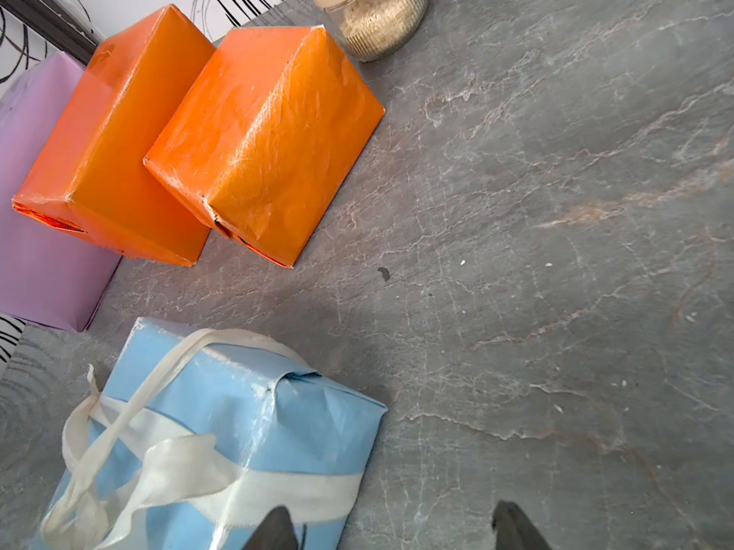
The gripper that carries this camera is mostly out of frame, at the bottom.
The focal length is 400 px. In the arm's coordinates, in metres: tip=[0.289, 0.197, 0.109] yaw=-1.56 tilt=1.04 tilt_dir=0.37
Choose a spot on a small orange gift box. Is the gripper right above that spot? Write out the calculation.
Small orange gift box: pixel (254, 153)
Spot straight below the gripper: (515, 522)
Error right in the picture: about -0.116 m
Error up in the picture: about 0.187 m
Picture right, in the arm's axes = (cos(yaw), sin(yaw)) = (cos(-1.56), sin(-1.56)) = (0.011, -1.000)
Picture up, in the arm's axes = (-sin(yaw), cos(yaw)) = (1.000, 0.011)
Move = error right * picture right + error up * picture up = -0.116 * (0.011, -1.000) + 0.187 * (1.000, 0.011) = (0.186, 0.118) m
Target = tip + move = (0.289, 0.197) + (0.186, 0.118) = (0.475, 0.315) m
Distance to move = sqrt(0.186^2 + 0.118^2) = 0.220 m
Lined up (within 0.02 m)? 0.220 >= 0.02, so no
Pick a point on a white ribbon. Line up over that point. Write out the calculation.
White ribbon: pixel (89, 526)
Spot straight below the gripper: (515, 522)
Error right in the picture: about -0.150 m
Error up in the picture: about -0.003 m
Picture right, in the arm's axes = (cos(yaw), sin(yaw)) = (cos(-1.56), sin(-1.56)) = (0.011, -1.000)
Picture up, in the arm's axes = (-sin(yaw), cos(yaw)) = (1.000, 0.011)
Move = error right * picture right + error up * picture up = -0.150 * (0.011, -1.000) + (-0.003) * (1.000, 0.011) = (-0.005, 0.150) m
Target = tip + move = (0.289, 0.197) + (-0.005, 0.150) = (0.284, 0.347) m
Distance to move = sqrt((-0.005)^2 + 0.150^2) = 0.150 m
Lined up before moving (within 0.02 m)? 0.150 >= 0.02, so no
